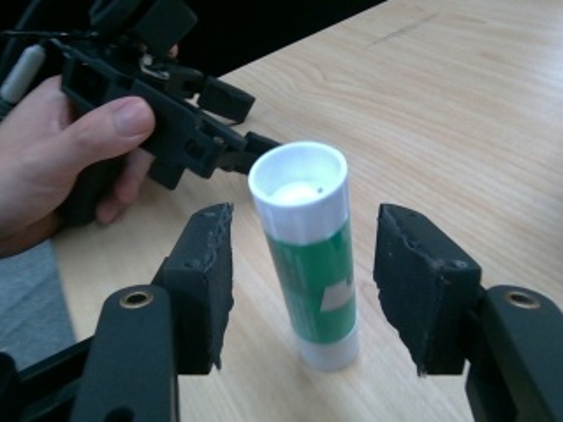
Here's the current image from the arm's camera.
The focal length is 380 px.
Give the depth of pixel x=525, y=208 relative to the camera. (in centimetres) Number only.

19.5

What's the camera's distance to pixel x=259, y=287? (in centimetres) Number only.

19.0

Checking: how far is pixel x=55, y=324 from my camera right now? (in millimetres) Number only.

982

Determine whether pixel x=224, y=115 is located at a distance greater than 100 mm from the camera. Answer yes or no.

Yes

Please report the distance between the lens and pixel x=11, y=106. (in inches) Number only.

8.5

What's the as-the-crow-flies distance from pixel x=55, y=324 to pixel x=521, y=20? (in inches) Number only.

44.5

